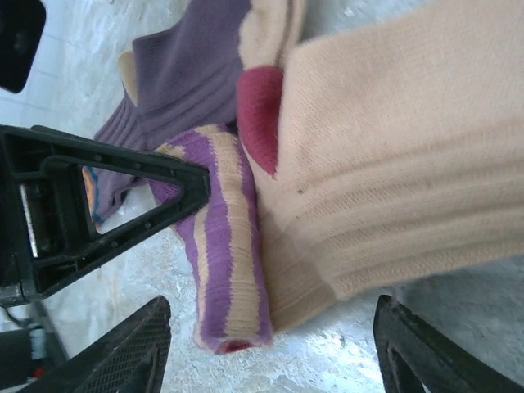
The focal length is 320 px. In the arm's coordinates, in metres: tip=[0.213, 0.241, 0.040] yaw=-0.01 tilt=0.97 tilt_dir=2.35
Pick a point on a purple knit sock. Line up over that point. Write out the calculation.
Purple knit sock: at (221, 237)
Spot straight below the gripper: (324, 303)
Offset right in the image ≈ -0.029 m
Offset up in the image ≈ 0.024 m
Image right, in the arm's axes = (cos(yaw), sin(yaw)) = (cos(-0.01), sin(-0.01)) = (1.000, -0.010)
Image up, in the arm's axes = (-sin(yaw), cos(yaw)) = (0.010, 1.000)
Move = offset right · image right + offset up · image up = -0.029 · (1.000, -0.010) + 0.024 · (0.010, 1.000) = (-0.029, 0.024) m
Goal = tip + move = (0.213, 0.241) + (-0.029, 0.024) = (0.184, 0.265) m
Distance to move = √((-0.029)² + 0.024²) = 0.038 m
Lined up before moving (within 0.02 m)? 0.038 ≥ 0.02, so no
